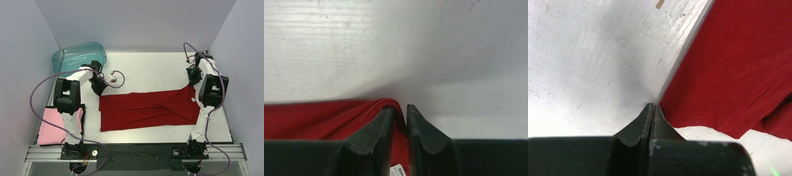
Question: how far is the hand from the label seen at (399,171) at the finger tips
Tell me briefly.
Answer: It's 93 mm.

